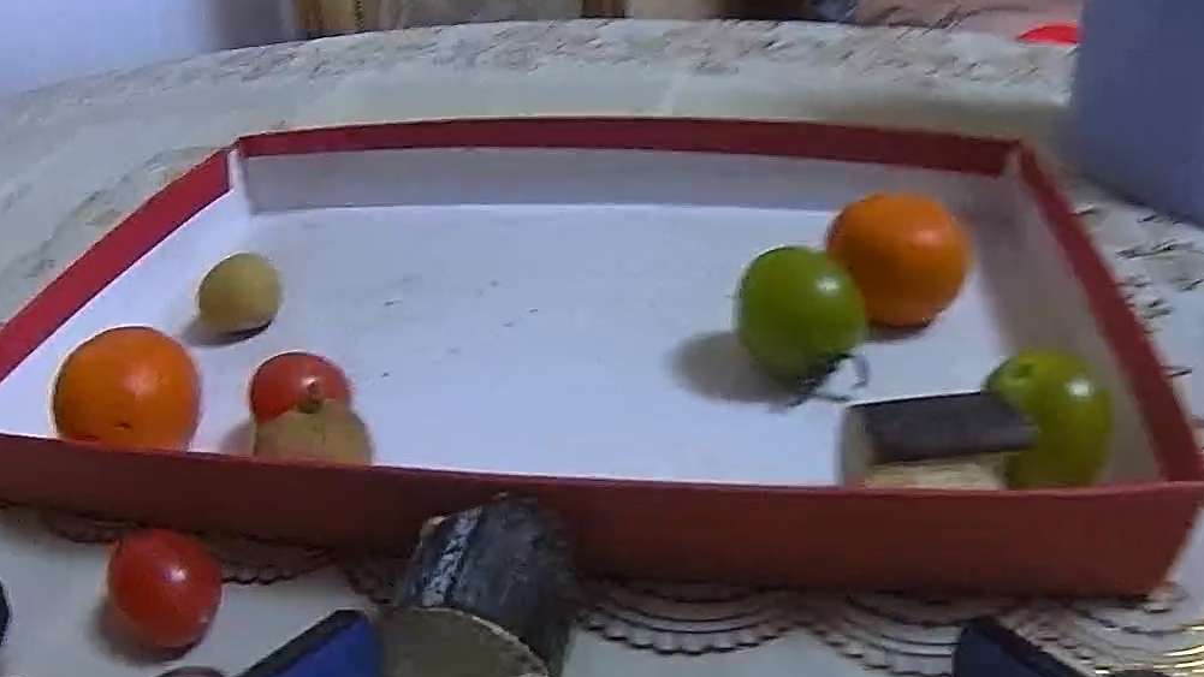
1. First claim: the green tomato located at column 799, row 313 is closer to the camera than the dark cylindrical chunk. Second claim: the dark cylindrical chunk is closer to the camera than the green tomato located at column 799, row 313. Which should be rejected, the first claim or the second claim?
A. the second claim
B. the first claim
B.
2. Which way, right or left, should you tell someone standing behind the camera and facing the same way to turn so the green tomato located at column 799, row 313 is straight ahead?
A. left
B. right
B.
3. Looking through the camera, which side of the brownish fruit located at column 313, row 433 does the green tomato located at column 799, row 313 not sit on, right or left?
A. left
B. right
A.
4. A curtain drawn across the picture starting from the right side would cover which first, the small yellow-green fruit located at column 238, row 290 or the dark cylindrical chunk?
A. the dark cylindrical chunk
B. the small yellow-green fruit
A.
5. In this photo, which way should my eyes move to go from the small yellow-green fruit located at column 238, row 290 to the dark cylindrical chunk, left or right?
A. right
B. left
A.
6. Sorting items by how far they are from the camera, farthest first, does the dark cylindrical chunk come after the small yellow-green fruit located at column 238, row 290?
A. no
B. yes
B.
